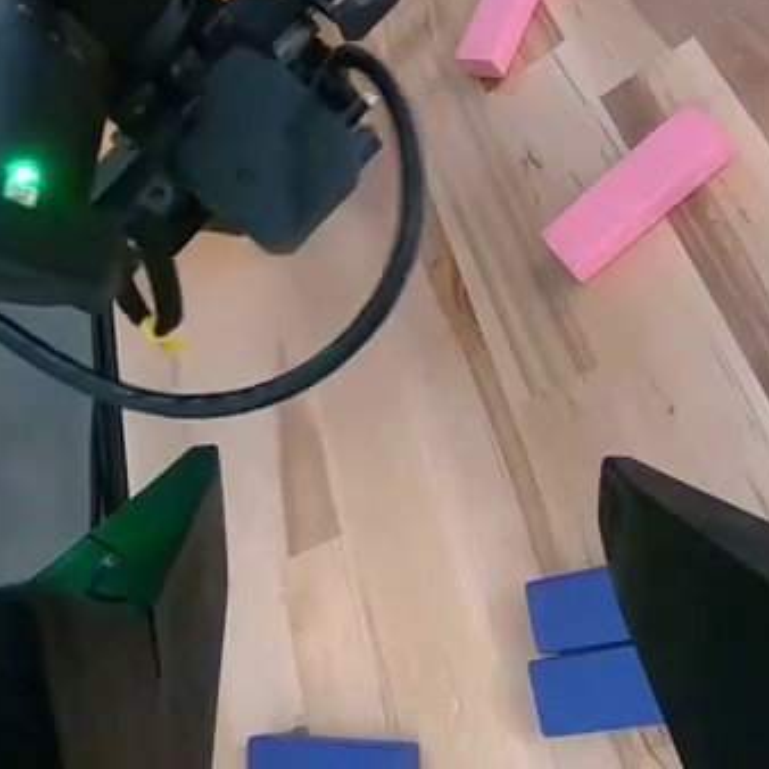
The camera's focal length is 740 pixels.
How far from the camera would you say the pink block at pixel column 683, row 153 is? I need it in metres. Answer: 0.280
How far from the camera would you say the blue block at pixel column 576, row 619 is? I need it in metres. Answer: 0.252
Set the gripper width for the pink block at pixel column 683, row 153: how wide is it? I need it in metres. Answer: 0.026
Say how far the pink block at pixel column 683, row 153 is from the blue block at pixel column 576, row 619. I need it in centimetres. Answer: 17.6
